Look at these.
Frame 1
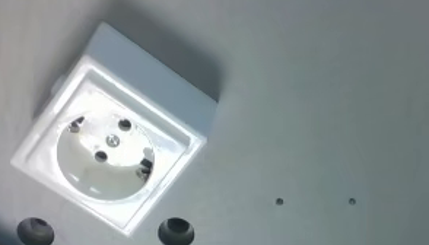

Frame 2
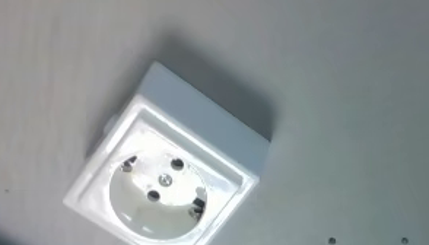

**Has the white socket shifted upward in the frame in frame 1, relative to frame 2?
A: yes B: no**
A

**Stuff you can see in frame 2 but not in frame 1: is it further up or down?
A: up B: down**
A

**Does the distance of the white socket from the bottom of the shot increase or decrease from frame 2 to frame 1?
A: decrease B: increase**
B

